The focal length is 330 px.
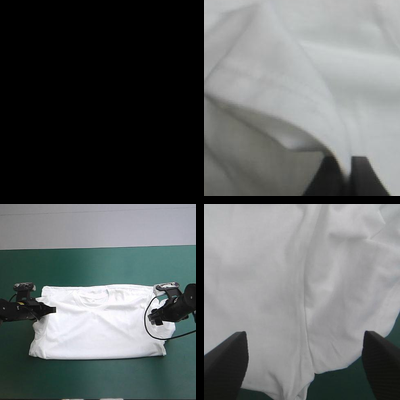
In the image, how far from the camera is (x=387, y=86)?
249mm

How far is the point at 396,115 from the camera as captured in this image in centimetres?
24.9

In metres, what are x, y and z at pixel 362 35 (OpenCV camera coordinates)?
(0.047, -0.049, 0.259)

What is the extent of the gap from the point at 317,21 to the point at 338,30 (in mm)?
17

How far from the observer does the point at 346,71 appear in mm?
246

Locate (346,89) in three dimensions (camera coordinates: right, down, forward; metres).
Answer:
(0.033, -0.006, 0.243)

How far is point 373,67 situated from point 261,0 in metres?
0.095

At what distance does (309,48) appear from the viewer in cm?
24.6

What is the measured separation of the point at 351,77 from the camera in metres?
0.245

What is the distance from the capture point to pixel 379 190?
9.0 cm

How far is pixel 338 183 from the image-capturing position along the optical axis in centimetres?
9.6

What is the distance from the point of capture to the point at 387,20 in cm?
26.6

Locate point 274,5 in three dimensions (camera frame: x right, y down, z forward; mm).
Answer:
(-19, -66, 244)

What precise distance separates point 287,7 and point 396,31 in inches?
3.54

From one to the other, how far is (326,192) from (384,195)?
0.016 m

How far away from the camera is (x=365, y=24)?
0.261m
